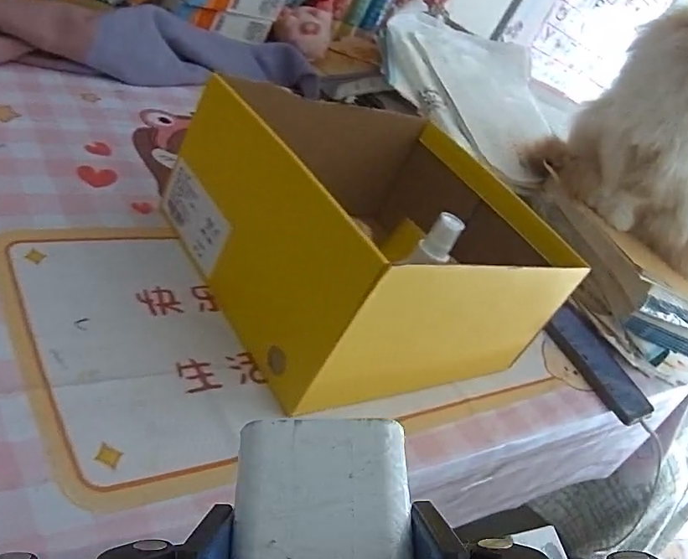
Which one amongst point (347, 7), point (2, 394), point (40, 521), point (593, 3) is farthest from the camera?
point (593, 3)

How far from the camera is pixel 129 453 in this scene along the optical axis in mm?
289

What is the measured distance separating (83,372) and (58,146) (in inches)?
9.96

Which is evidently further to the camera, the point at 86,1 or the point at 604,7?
the point at 604,7

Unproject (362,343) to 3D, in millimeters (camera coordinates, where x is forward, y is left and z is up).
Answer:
(344, -10, -35)

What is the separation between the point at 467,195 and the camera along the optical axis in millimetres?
546

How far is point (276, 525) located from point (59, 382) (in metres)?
0.226

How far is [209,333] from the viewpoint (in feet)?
1.271

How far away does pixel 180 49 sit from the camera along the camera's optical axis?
2.310 ft

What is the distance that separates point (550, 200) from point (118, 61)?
1.745 ft

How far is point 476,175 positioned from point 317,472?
0.446 metres

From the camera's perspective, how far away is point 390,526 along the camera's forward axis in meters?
0.123

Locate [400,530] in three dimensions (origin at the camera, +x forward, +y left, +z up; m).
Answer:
(0.123, -0.012, -0.052)

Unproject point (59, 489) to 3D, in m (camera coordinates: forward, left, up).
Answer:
(0.254, 0.131, -0.093)

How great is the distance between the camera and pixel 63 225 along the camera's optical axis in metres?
0.404

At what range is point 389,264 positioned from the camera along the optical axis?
304 mm

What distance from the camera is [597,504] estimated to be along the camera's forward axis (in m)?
0.909

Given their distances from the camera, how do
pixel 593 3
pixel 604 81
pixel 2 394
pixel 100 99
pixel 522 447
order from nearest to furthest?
pixel 2 394
pixel 522 447
pixel 100 99
pixel 593 3
pixel 604 81

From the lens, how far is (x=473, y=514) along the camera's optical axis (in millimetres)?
566

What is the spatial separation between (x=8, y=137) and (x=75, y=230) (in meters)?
0.137

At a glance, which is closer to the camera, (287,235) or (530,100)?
(287,235)

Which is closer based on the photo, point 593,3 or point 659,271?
point 659,271

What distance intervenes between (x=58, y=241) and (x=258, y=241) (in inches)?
5.45
